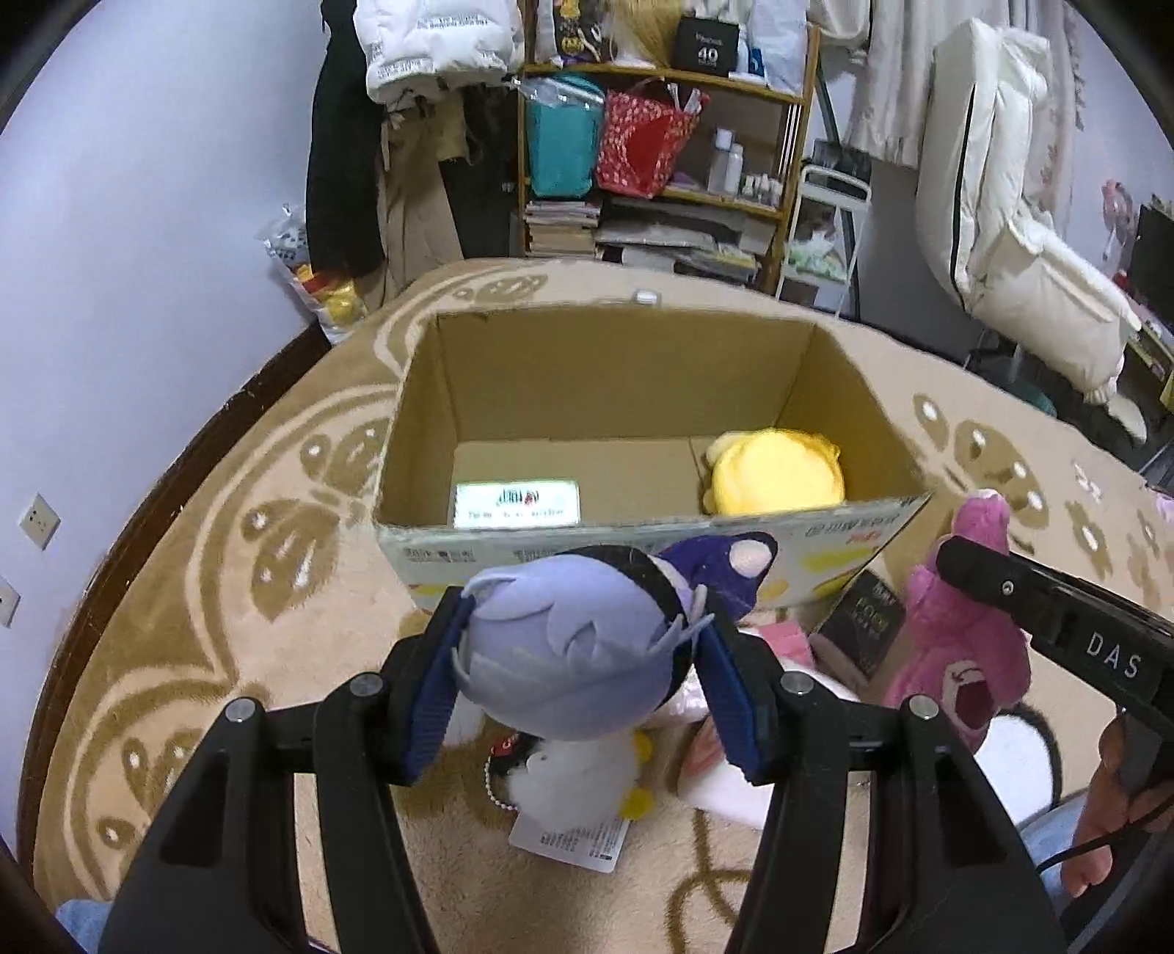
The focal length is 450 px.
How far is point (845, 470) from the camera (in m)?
0.253
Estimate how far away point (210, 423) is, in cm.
91.4
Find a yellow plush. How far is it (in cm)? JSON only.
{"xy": [775, 474], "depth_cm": 26.3}
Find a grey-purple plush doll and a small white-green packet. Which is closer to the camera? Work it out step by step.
Grey-purple plush doll: at (573, 646), depth ≈ 9.2 cm
Small white-green packet: at (516, 505), depth ≈ 20.4 cm
Depths: 9.2 < 20.4
Closer: grey-purple plush doll
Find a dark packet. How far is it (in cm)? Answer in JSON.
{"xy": [866, 628], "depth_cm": 21.0}
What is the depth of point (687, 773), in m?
0.180
